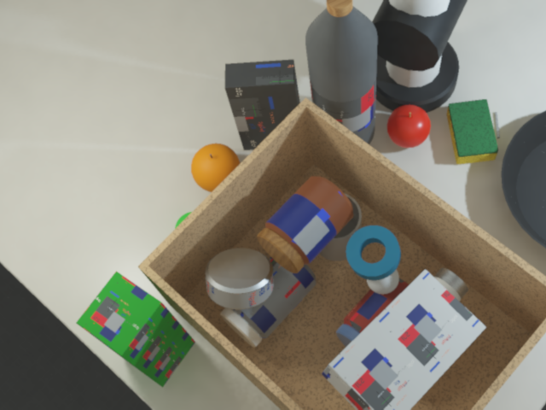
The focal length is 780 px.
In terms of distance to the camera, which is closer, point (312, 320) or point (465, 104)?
point (312, 320)

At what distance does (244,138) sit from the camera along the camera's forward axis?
1.13 m

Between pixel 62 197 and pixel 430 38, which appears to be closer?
pixel 430 38

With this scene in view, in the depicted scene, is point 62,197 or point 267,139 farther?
point 62,197

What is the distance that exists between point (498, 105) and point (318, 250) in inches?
15.54

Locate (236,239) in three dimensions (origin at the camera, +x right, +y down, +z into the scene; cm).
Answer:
(-5.1, 4.9, 109.7)

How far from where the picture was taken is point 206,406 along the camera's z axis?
1.03 meters

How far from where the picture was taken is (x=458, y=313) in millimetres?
884

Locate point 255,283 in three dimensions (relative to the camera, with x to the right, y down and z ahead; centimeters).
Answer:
(-2.1, 9.5, 95.3)

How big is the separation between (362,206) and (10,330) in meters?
1.14

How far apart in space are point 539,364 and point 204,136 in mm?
573

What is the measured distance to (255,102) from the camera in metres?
1.04

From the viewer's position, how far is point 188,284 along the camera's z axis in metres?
1.07

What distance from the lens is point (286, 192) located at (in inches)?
44.50

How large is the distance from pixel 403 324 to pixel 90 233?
0.50 m

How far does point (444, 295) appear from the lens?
89.2cm

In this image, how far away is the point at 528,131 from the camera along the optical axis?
3.589 feet
